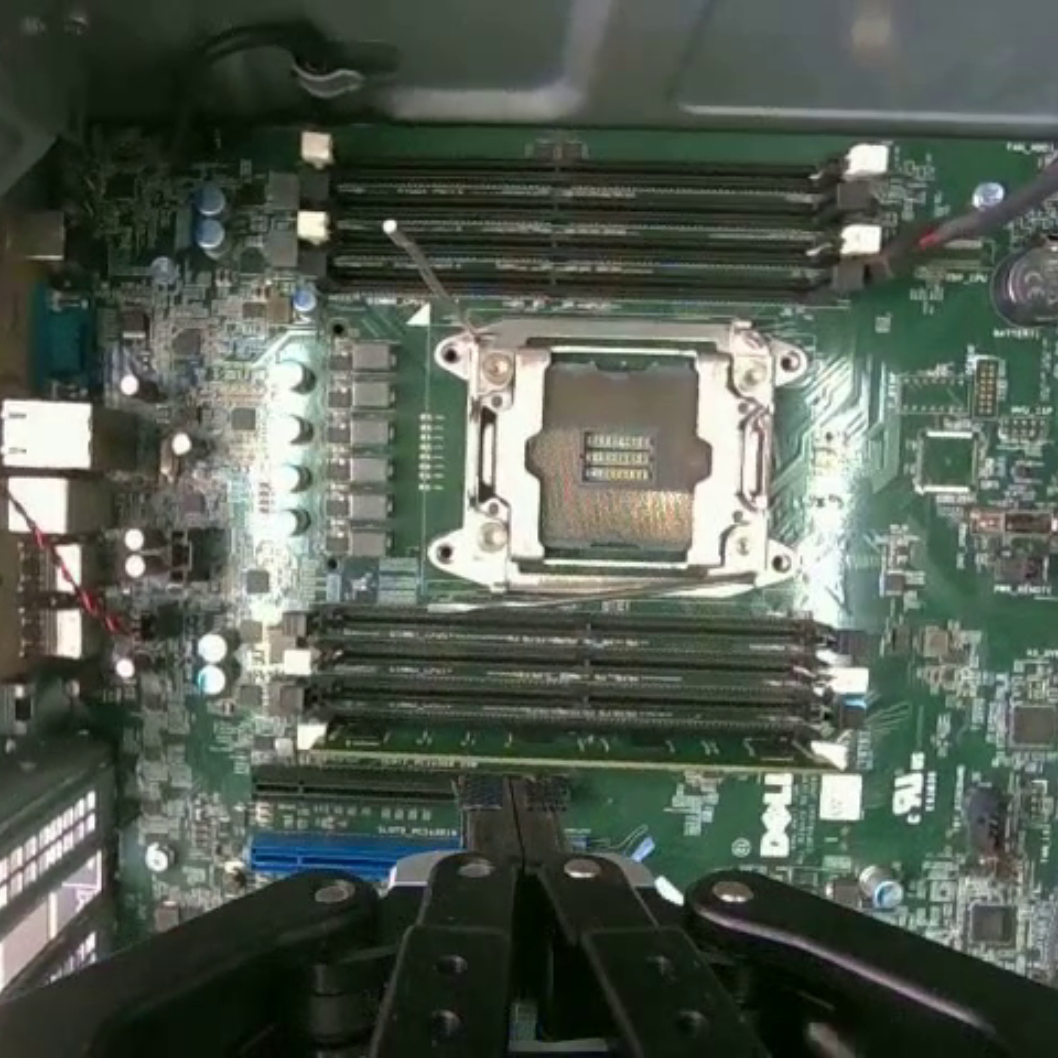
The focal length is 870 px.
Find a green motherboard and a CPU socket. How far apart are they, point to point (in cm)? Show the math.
Green motherboard: at (948, 479), depth ≈ 24.1 cm
CPU socket: at (616, 430), depth ≈ 24.1 cm
Offset across the image ≈ 9.4 cm
Depth offset = 24.1 - 24.1 = 0.0 cm
Distance = √(offset across the image² + depth offset²) = √(9.4² + 0.0²) = 9.4 cm
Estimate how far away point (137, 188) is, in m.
0.245
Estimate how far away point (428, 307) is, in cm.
24.4
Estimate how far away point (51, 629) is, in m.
0.237
